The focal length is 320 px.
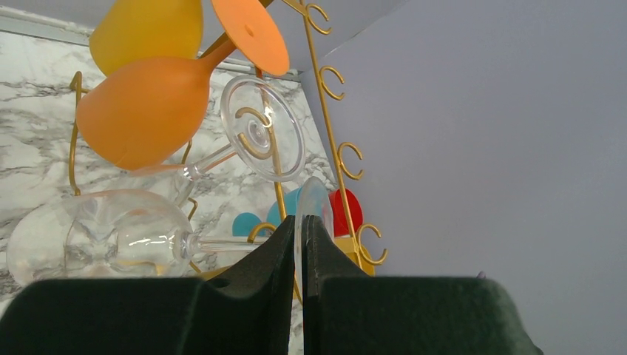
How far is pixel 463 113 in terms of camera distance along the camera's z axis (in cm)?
69.2

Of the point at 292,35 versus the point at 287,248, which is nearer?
the point at 287,248

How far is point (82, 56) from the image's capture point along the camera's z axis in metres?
0.466

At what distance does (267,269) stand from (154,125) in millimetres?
219

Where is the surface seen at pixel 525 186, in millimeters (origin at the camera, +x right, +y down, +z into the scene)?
(421, 11, 639)

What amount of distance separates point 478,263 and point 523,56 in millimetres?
438

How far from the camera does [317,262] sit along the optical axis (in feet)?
0.290

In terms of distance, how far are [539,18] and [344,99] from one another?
0.444m

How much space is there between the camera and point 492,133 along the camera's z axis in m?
0.662

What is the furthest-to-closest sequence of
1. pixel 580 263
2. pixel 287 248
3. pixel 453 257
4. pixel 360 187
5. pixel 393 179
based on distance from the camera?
pixel 360 187 > pixel 393 179 > pixel 453 257 > pixel 580 263 > pixel 287 248

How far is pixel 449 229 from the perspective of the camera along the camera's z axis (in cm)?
74.0

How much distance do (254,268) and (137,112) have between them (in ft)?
0.717

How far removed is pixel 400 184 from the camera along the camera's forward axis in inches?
31.38

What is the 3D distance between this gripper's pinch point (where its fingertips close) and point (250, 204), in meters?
0.483

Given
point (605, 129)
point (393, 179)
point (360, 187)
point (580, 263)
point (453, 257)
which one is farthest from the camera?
point (360, 187)

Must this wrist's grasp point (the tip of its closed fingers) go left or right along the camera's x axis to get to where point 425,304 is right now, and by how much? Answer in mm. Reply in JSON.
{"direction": "right", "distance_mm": 18}

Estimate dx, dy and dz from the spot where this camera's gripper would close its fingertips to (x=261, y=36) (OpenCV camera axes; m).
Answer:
(-0.033, -0.124, 0.083)

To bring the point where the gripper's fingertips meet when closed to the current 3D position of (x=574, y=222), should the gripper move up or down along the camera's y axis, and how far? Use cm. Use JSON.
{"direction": "down", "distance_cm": 6.0}

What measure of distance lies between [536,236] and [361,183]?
407 millimetres

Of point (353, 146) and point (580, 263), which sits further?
point (353, 146)

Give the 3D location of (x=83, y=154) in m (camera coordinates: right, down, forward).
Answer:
(-0.313, -0.037, 0.426)

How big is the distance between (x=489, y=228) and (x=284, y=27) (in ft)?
2.022

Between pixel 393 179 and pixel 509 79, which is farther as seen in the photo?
pixel 393 179

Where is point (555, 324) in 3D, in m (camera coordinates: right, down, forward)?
(0.482, 0.288, 0.638)

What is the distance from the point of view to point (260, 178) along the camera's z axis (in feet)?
2.156

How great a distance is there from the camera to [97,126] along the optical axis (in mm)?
259

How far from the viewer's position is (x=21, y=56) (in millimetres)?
409
